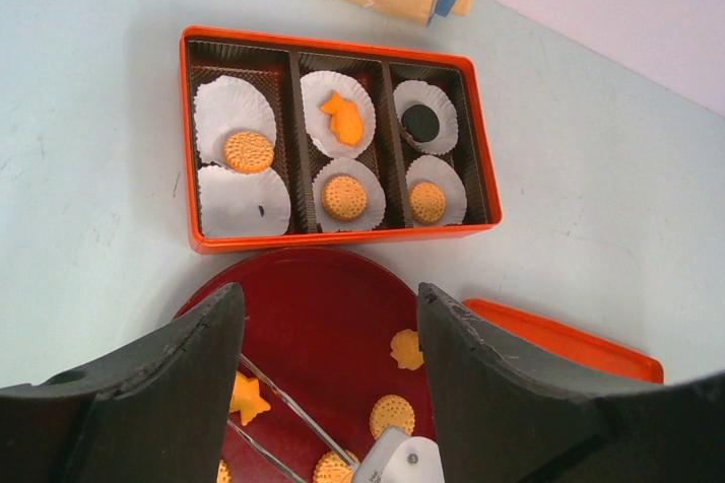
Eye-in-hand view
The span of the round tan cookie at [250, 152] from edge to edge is forty-seven millimetres.
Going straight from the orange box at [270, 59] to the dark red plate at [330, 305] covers two hundred fifty-seven millimetres.
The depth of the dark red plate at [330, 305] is four hundred forty millimetres.
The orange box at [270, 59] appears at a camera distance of four hundred forty millimetres.
